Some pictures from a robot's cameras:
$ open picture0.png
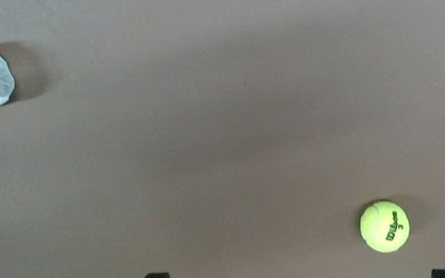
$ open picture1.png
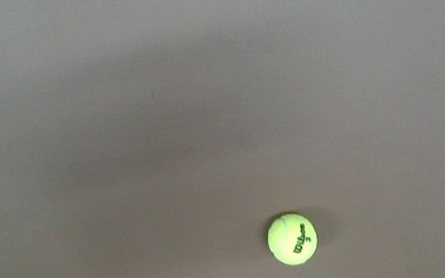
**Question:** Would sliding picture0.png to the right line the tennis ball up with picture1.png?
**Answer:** No

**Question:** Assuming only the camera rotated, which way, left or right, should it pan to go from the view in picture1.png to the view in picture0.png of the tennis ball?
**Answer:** Left

